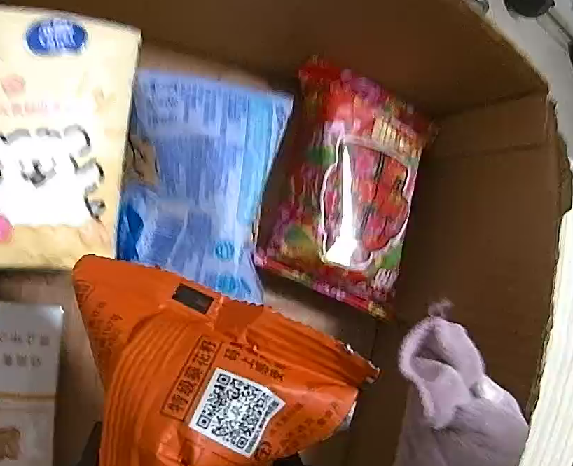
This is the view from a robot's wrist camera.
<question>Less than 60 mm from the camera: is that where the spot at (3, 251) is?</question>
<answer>No</answer>
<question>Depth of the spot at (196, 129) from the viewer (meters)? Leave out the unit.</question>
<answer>0.158</answer>
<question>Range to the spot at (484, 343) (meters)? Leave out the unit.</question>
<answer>0.181</answer>
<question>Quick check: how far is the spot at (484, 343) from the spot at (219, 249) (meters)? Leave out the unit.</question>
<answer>0.128</answer>
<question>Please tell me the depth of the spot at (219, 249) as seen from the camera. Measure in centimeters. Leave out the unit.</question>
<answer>15.7</answer>
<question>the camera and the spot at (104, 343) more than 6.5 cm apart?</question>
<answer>Yes</answer>
